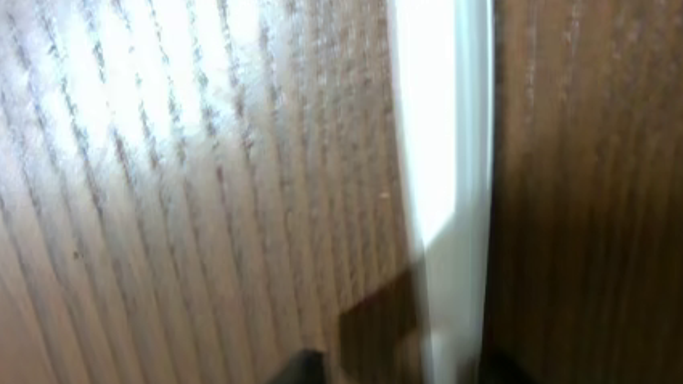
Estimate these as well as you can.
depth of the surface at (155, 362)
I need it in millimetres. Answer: 117 mm
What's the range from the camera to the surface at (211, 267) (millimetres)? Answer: 102 mm
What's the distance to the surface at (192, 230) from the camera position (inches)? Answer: 3.9 in
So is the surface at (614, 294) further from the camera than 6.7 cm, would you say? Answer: yes
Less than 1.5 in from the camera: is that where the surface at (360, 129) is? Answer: no
